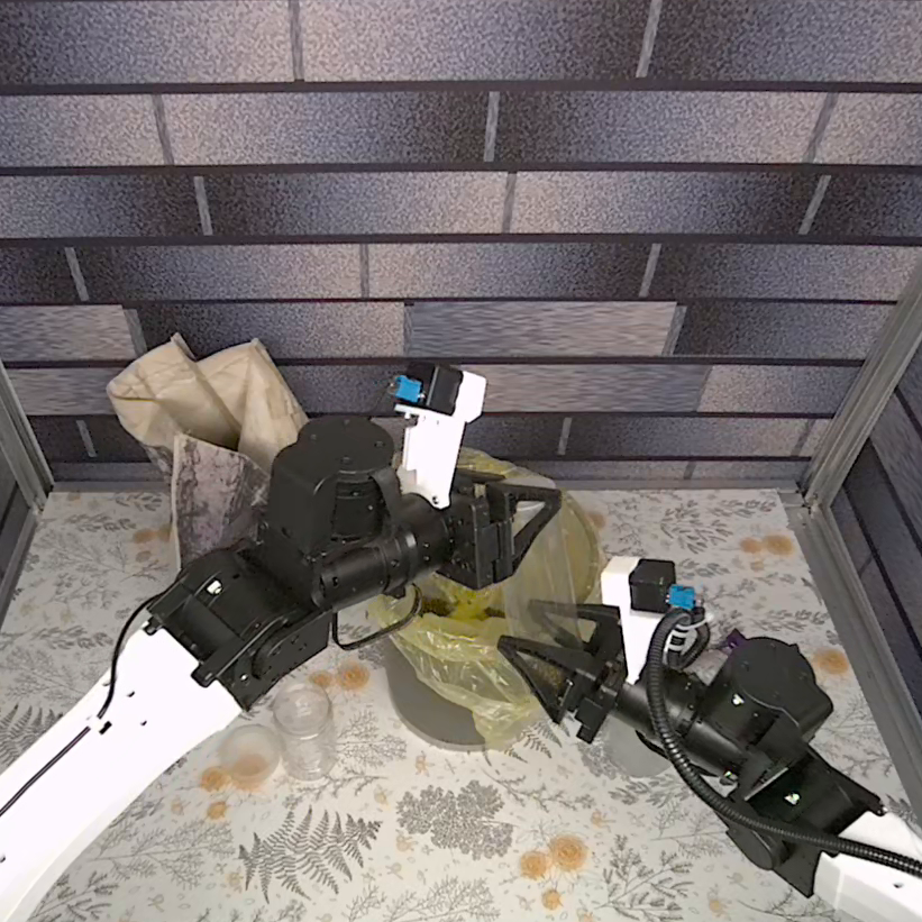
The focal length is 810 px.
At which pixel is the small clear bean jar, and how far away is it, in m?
(310, 747), 0.939 m
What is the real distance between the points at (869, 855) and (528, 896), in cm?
41.4
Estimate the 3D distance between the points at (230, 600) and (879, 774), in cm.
84.5
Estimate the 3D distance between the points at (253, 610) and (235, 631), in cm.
1.6
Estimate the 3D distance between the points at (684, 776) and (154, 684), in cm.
30.9
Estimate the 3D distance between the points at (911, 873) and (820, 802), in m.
0.07
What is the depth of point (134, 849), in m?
0.89
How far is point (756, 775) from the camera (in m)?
0.57
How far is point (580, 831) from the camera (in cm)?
90.3
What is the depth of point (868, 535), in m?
1.17
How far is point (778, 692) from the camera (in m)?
0.54
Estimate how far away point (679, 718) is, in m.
0.61
